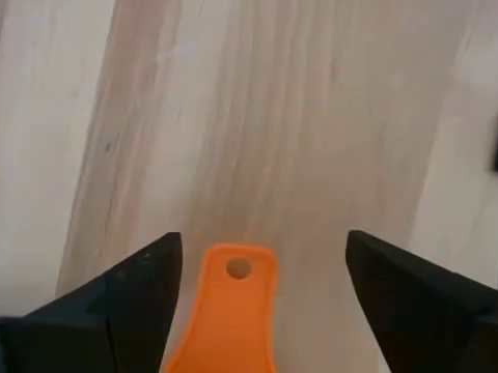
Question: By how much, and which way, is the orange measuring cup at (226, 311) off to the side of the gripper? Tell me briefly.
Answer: Approximately 0.012 m left.

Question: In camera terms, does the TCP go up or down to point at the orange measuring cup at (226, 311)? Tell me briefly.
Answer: Go down to aim at the orange measuring cup at (226, 311).

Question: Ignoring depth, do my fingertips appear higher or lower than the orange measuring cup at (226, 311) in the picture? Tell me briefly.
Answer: The fingertips are higher in the picture.

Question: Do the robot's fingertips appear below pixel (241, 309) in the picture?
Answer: No.

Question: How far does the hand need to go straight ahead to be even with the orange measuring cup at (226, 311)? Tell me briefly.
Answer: About 0.011 m along the axis.

